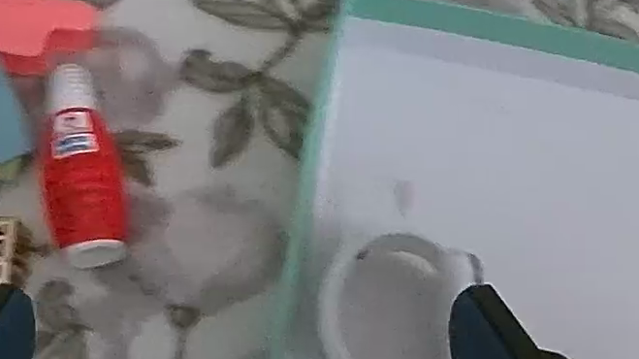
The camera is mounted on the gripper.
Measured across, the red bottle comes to 3cm.
